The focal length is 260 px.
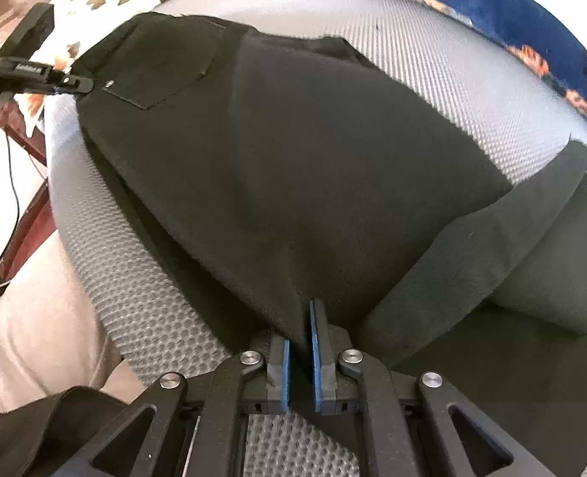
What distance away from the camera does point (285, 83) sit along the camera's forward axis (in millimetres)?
176

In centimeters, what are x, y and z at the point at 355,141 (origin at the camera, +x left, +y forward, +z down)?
(-3.9, 15.5, -6.2)

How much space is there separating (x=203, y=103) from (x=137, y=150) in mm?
64

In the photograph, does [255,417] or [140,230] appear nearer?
[255,417]

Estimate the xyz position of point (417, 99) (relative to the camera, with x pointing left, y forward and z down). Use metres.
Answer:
(-0.096, 0.167, -0.109)

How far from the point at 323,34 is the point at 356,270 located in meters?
0.251

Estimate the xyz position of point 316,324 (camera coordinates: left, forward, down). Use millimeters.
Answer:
(-9, 99, 34)

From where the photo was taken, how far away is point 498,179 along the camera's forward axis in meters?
0.139

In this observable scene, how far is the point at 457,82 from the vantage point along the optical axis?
18.3cm

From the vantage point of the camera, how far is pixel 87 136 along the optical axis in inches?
7.36

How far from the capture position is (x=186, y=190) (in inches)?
5.97

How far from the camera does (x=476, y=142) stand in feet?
0.515

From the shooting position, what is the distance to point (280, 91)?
0.570 feet

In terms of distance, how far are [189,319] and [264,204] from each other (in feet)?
0.249

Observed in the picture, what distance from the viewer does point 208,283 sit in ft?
0.438

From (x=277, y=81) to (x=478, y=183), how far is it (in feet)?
0.541

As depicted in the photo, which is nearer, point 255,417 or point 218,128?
point 255,417

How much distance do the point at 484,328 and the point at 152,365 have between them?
188mm

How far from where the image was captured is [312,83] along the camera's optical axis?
0.174 metres

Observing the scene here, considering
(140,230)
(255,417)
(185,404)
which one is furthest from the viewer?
(140,230)

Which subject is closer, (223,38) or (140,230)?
(140,230)

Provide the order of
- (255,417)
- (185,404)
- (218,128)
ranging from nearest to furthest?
(185,404) → (255,417) → (218,128)

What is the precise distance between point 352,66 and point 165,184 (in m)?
0.171
